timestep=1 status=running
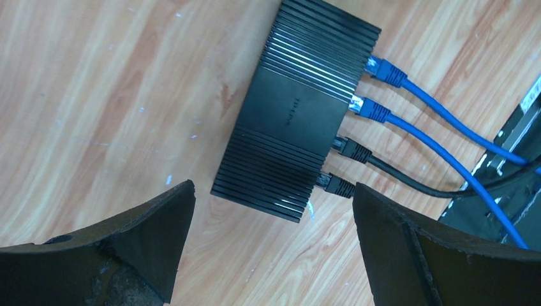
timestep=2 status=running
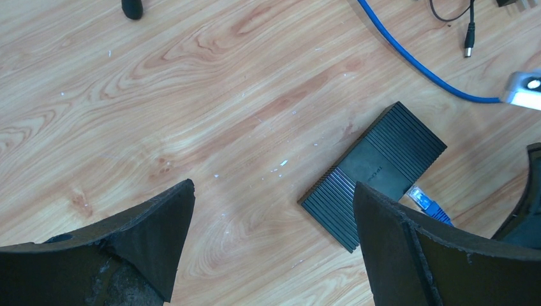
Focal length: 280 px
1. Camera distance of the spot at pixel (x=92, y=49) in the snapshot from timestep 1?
Roughly 18 cm.
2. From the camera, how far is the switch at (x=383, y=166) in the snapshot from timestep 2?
Around 26 cm.
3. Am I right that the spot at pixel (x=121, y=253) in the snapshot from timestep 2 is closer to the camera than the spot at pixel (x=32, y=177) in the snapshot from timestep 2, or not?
Yes
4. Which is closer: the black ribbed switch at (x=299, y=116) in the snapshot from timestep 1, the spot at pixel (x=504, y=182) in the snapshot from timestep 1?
The black ribbed switch at (x=299, y=116) in the snapshot from timestep 1.
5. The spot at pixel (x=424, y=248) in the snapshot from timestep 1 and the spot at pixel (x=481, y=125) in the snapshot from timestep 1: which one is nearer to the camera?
That's the spot at pixel (x=424, y=248) in the snapshot from timestep 1.
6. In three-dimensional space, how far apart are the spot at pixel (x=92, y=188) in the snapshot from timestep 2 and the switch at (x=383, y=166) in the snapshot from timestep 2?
Roughly 29 cm in a straight line.
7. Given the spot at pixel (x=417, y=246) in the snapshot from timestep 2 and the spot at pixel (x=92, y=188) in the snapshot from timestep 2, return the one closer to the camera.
Pretty sure it's the spot at pixel (x=417, y=246) in the snapshot from timestep 2.
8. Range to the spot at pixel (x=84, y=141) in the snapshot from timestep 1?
Maybe 19 cm.
